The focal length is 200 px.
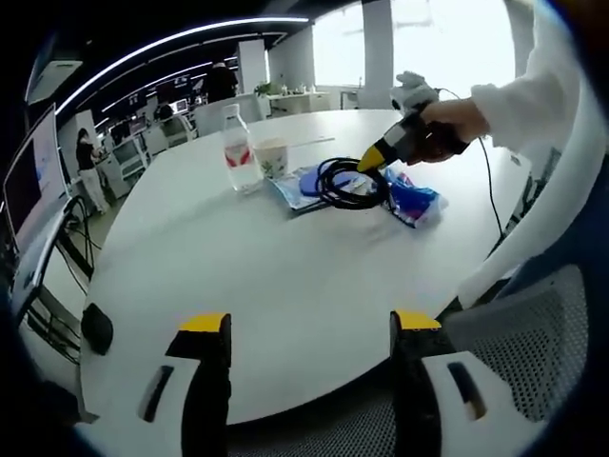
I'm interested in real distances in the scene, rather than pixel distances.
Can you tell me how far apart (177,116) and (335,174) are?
2761 millimetres

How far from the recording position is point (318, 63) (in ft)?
11.130

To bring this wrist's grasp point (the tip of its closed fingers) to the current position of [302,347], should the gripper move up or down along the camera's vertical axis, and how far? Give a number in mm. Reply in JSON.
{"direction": "down", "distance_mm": 65}

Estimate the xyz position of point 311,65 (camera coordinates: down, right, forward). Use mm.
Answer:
(-3779, 23, 3585)

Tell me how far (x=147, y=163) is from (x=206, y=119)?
1.926m

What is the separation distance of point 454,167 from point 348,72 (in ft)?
11.946

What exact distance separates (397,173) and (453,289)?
255mm

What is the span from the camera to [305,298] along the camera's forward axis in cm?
20.8

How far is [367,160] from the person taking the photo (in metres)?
0.283

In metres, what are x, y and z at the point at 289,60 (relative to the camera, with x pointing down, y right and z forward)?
(-4.544, -0.573, 4.077)

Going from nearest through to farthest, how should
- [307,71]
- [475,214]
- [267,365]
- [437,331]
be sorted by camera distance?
[437,331] < [267,365] < [475,214] < [307,71]

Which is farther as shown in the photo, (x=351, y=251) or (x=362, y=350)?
(x=351, y=251)

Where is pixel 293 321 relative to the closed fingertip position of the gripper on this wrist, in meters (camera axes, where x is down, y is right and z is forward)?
(0.046, -0.015, 0.064)

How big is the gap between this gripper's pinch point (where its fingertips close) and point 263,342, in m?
0.090

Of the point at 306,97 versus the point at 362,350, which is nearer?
the point at 362,350

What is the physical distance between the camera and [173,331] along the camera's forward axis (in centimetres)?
17.0

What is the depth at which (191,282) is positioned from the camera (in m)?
0.225

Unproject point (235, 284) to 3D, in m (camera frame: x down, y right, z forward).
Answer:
(0.070, -0.091, 0.225)

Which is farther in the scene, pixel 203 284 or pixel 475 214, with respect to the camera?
pixel 475 214

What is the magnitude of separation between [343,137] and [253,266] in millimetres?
567

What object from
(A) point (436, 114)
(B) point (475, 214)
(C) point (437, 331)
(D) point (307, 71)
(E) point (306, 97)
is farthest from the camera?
(D) point (307, 71)

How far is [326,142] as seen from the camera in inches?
23.91

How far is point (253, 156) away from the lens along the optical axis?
1.148 ft

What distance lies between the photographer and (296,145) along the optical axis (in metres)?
0.594

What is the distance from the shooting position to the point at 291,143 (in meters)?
0.613

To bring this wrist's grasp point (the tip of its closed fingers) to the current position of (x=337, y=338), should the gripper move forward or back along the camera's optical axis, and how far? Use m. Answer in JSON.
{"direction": "forward", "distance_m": 0.047}

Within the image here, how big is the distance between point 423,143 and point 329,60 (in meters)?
4.365
